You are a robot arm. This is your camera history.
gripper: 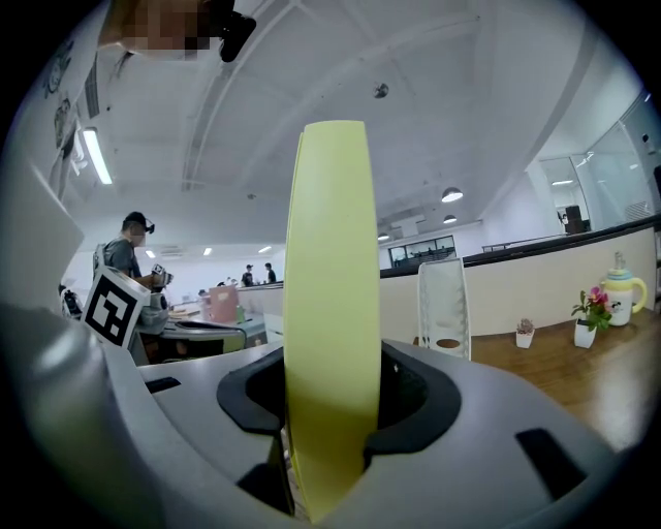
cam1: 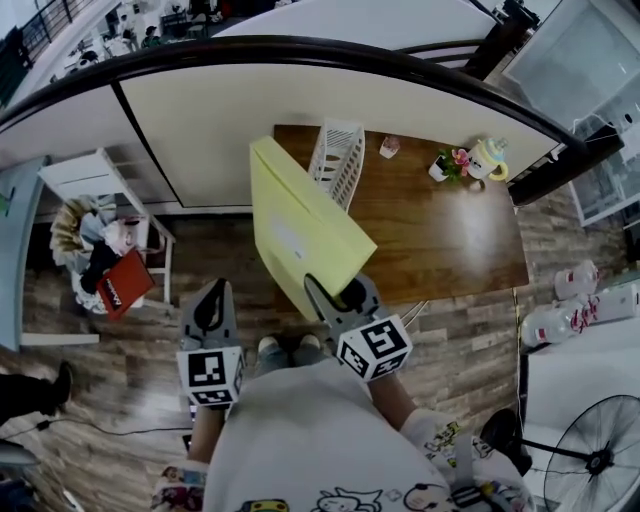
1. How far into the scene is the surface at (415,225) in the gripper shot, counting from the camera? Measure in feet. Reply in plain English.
About 19.0 feet.
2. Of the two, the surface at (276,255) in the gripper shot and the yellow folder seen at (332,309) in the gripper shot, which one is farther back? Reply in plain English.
The surface at (276,255) in the gripper shot lies farther out.
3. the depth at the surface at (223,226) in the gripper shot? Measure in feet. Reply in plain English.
Depth: 10.5 feet.
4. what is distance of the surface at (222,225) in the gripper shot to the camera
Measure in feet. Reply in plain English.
I'd estimate 10.4 feet.
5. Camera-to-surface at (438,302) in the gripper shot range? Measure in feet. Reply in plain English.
Maybe 0.9 feet.
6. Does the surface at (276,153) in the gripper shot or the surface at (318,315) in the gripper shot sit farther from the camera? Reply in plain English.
The surface at (276,153) in the gripper shot is further.
